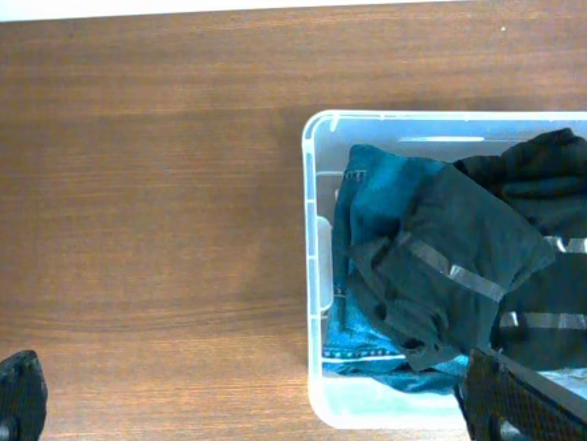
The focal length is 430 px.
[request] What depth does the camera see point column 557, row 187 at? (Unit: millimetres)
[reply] 391
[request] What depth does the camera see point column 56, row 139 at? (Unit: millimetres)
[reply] 522
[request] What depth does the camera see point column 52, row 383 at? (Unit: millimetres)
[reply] 462
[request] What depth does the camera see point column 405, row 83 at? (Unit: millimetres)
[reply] 574
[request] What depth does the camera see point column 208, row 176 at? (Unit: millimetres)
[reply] 526
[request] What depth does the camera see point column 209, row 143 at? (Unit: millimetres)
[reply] 536
